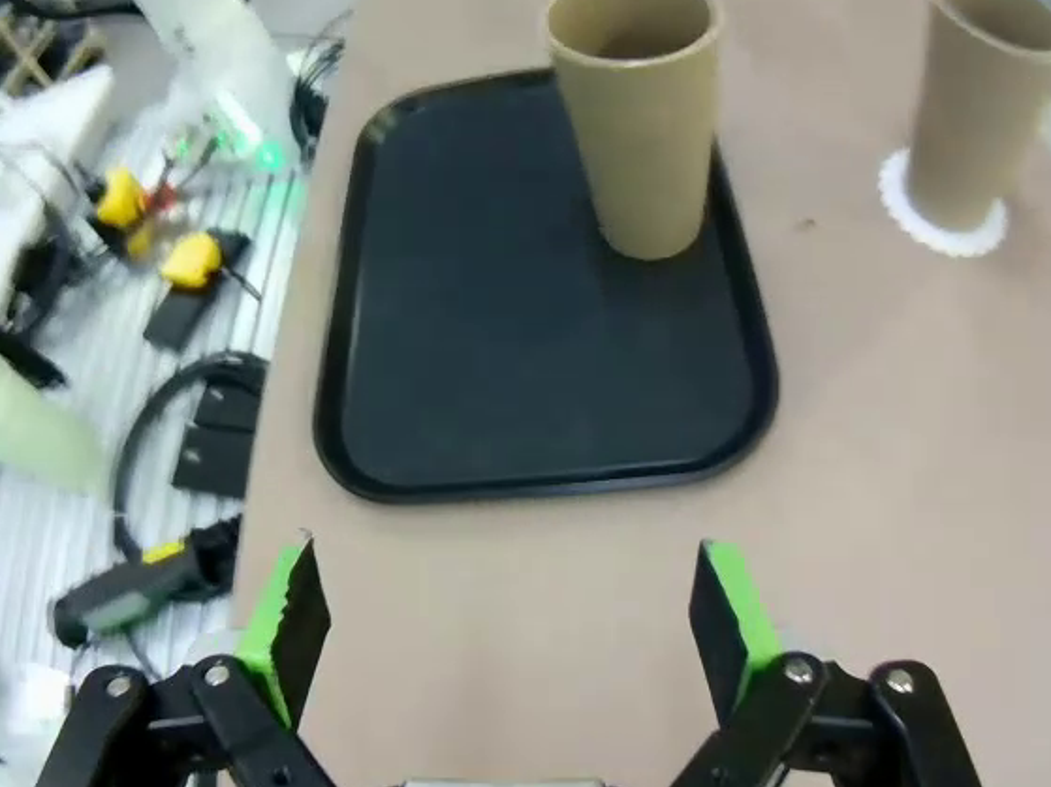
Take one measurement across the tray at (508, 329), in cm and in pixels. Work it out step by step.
Real size ≈ 26.3 cm
Edge pixels: (334, 293), (753, 273)
Size in the image = √((753 − 334)² + (293 − 273)²) = 419 px
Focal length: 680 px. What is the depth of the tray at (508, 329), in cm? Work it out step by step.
Depth = focal length × real size / size in the image = 680 × 26.3 / 419 = 42.7 cm
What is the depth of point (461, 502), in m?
0.361
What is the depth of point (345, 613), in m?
0.345
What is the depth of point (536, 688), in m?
0.307
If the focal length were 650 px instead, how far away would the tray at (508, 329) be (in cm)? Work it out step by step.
Depth = focal length × real size / size in the image = 650 × 26.3 / 419 = 40.8 cm
